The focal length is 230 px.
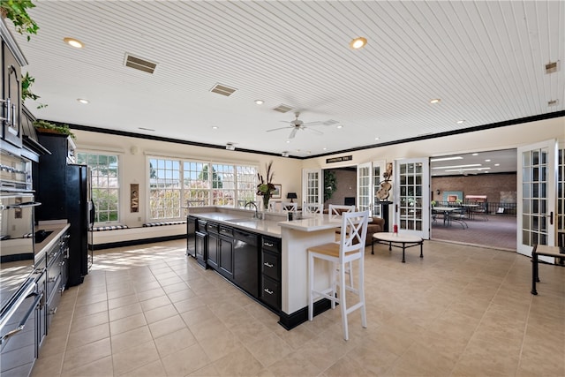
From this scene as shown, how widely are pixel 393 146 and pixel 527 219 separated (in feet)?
11.2

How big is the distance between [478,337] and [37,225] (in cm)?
521

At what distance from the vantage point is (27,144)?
2.37 m

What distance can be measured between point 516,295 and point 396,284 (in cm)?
143

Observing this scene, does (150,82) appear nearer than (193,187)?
Yes

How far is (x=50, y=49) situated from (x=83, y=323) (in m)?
2.88

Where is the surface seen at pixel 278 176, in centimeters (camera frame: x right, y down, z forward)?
(-16, -50, 933)

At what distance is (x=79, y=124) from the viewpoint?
5172mm

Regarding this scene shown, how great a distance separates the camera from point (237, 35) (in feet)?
7.30

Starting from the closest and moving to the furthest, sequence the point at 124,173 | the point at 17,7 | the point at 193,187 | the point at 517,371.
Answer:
1. the point at 17,7
2. the point at 517,371
3. the point at 124,173
4. the point at 193,187

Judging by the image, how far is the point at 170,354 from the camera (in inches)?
75.7

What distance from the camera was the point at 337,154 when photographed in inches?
343

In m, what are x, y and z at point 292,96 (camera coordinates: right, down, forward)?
(0.16, -1.47, 3.65)

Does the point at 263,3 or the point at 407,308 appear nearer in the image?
the point at 263,3

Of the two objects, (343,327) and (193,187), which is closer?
(343,327)

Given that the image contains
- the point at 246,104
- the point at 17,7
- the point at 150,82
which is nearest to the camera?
the point at 17,7

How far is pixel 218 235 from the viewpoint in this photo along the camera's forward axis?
3.56 meters

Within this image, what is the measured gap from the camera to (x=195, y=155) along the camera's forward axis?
702cm

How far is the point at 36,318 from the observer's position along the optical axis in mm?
1720

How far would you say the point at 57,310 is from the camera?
2.60 metres

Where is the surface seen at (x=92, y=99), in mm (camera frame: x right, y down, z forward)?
(-3114, -1460, 3742)

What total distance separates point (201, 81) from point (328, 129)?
11.0 feet

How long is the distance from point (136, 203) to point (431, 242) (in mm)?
7890
